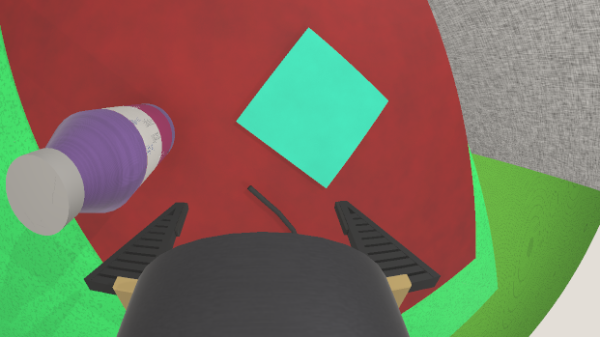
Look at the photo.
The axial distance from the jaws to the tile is 13.3 cm.
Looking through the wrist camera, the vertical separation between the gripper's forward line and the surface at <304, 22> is 8.7 cm up.
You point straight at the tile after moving 4.9 cm right and 0.9 cm up.
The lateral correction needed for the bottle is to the left.
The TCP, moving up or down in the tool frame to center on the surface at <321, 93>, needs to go 2.3 cm up.
